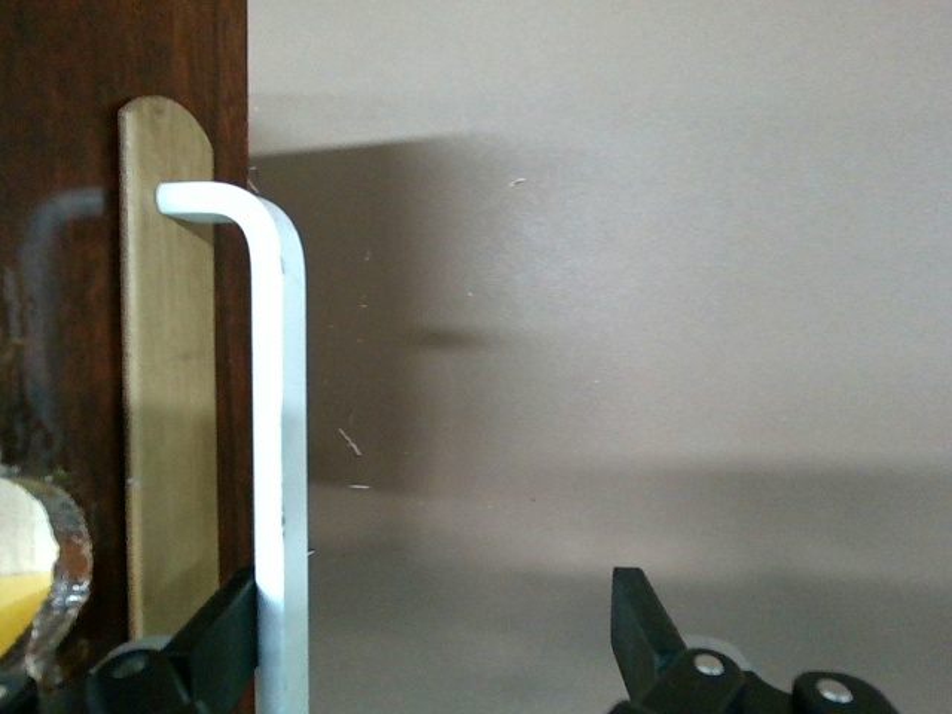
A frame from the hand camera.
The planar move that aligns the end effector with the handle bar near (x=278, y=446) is 3 centimeters left and 5 centimeters up.
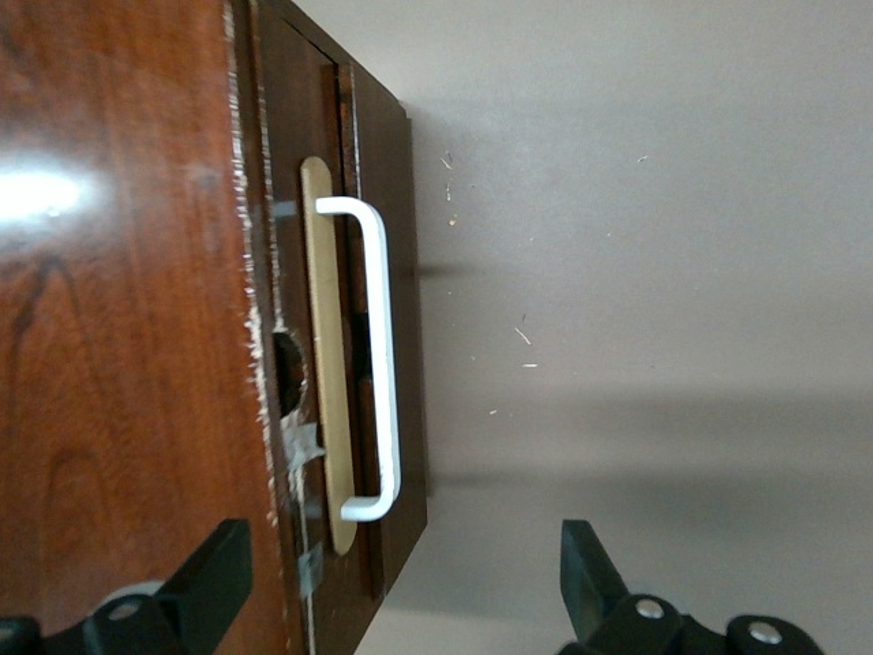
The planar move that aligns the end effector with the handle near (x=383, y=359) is 2 centimeters left and 4 centimeters up.
